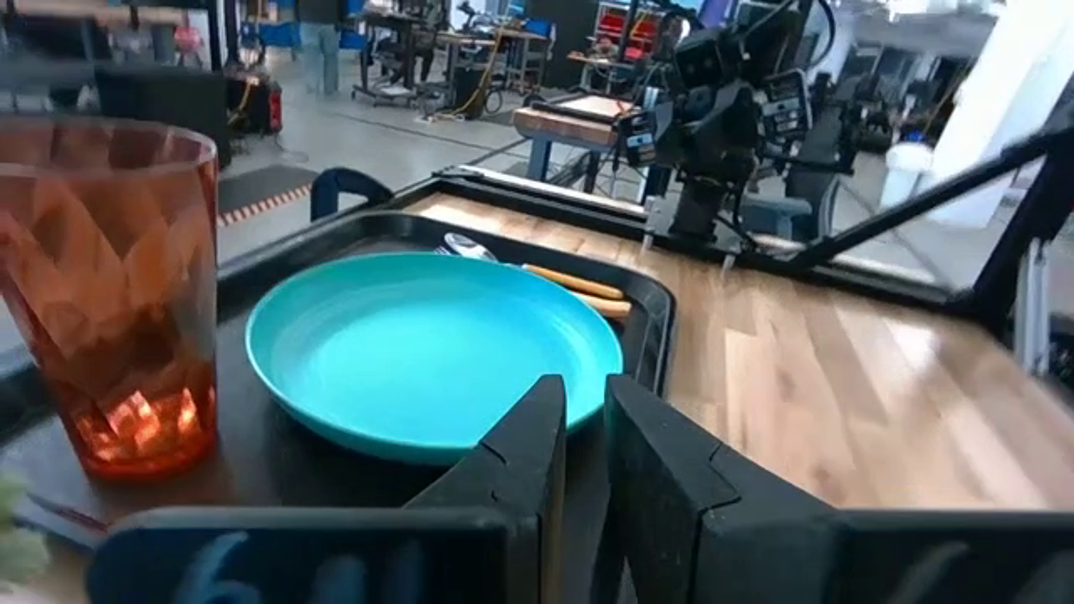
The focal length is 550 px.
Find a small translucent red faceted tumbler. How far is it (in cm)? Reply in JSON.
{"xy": [106, 182], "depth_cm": 19.6}
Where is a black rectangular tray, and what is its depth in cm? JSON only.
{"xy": [274, 467], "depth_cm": 28.5}
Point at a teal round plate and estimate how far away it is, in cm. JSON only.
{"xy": [405, 343], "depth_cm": 40.8}
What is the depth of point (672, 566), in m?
0.071
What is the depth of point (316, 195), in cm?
66.2
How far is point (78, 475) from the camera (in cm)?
25.9
